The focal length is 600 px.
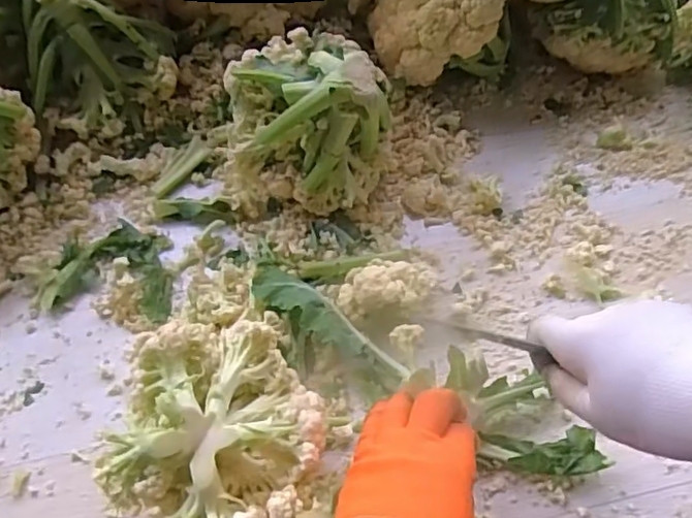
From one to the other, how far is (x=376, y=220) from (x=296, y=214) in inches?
3.00

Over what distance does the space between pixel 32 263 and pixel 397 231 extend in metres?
0.33

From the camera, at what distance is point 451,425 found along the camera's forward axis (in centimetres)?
39.0

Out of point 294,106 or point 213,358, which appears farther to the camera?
point 294,106

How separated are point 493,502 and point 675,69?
0.55 metres

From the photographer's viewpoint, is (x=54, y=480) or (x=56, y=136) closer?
(x=54, y=480)

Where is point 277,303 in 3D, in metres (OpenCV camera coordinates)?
(-0.057, 0.037, 0.501)

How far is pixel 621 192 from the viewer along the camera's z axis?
1.988 feet

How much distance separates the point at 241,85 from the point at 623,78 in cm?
43.9

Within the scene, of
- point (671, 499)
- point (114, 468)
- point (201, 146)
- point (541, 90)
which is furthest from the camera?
point (541, 90)

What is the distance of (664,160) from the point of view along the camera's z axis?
622 millimetres

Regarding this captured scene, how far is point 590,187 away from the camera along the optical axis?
0.61m

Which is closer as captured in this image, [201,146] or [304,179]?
[304,179]

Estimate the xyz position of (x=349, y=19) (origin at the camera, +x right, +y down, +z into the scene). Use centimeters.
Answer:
(0.4, -27.1, 68.3)

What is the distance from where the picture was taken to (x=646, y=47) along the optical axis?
25.17 inches

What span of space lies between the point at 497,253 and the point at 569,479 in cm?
20.3

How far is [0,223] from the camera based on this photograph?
557 millimetres

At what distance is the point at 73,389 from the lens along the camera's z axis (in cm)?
48.6

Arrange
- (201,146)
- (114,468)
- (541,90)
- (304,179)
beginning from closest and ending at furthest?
(114,468) → (304,179) → (201,146) → (541,90)

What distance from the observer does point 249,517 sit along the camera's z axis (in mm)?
385

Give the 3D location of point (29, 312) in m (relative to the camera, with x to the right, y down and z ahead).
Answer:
(-0.272, 0.046, 0.520)

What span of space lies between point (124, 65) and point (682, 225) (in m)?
0.56

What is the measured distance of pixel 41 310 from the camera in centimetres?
52.1
